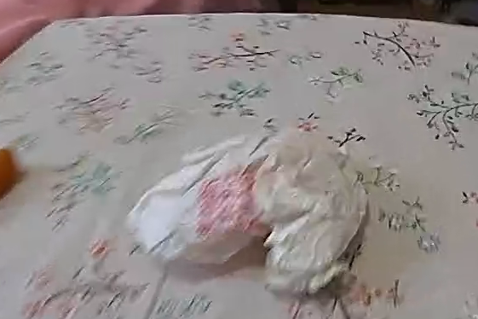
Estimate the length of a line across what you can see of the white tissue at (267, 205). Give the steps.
Actual size ≈ 9.2 cm
Edges: (164, 178), (359, 229)
Apparent size = √((359 - 164)² + (229 - 178)²) = 202 px
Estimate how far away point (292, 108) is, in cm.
29.5
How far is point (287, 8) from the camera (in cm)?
127.7
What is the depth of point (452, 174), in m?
0.233
